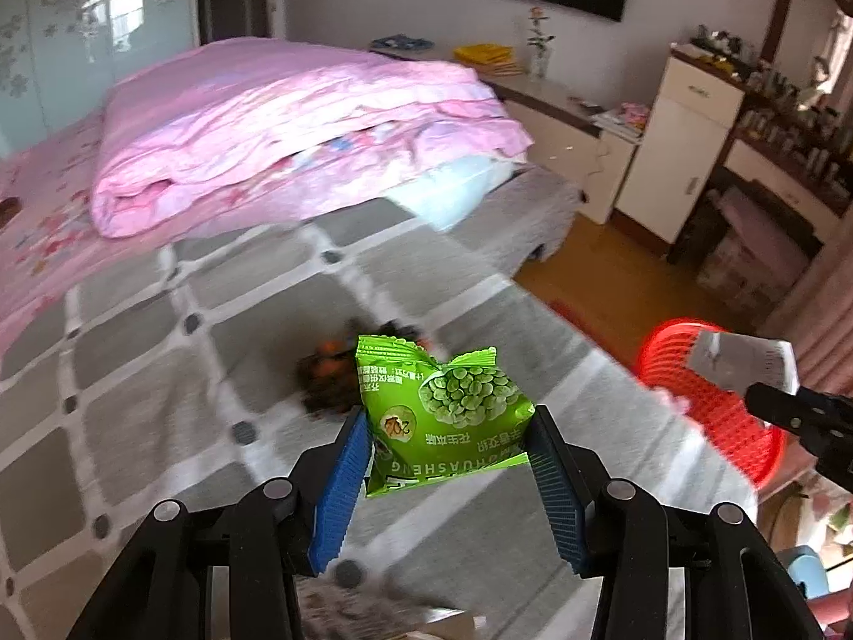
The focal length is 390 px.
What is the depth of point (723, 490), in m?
0.208
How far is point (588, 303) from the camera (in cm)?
117.0
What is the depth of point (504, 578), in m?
0.169
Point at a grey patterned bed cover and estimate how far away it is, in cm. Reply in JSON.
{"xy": [149, 387], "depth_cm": 20.5}
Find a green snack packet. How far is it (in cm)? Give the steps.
Location: (441, 420)
Endpoints: (368, 415), (531, 402)
Apparent size = √((531 − 368)² + (415 − 402)²) = 164 px
Physical size ≈ 4.9 cm
Depth = focal length × physical size / apparent size = 390 × 4.9 / 164 = 11.7 cm
